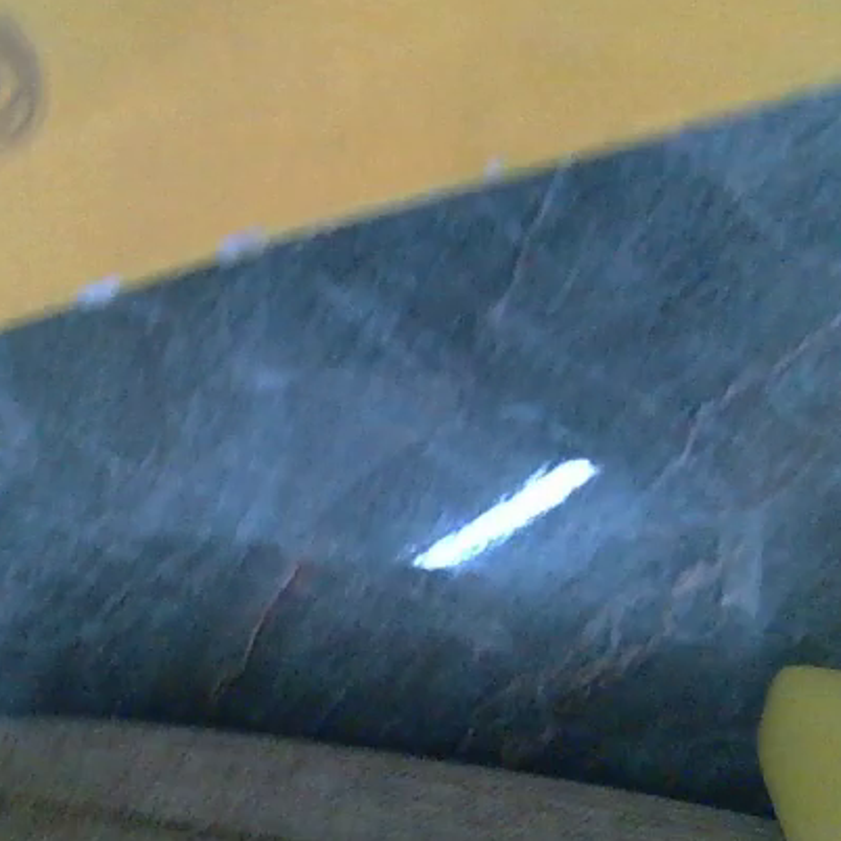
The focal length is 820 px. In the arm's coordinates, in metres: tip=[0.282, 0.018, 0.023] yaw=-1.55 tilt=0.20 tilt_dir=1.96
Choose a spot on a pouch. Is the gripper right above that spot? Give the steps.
Pouch: at (346, 829)
Where the gripper would land: (370, 640)
Error right in the picture ≈ 0.000 m
Error up in the picture ≈ -0.012 m
Picture right, in the arm's axes = (cos(yaw), sin(yaw)) = (cos(-1.55), sin(-1.55)) = (0.021, -1.000)
Picture up, in the arm's axes = (-sin(yaw), cos(yaw)) = (1.000, 0.021)
Move = error right * picture right + error up * picture up = 0.000 * (0.021, -1.000) + (-0.012) * (1.000, 0.021) = (-0.012, 0.000) m
Goal = tip + move = (0.282, 0.018) + (-0.012, 0.000) = (0.270, 0.018) m
Length of the move = sqrt((-0.012)^2 + 0.000^2) = 0.012 m
Lined up (within 0.02 m)? 0.012 < 0.02, so yes
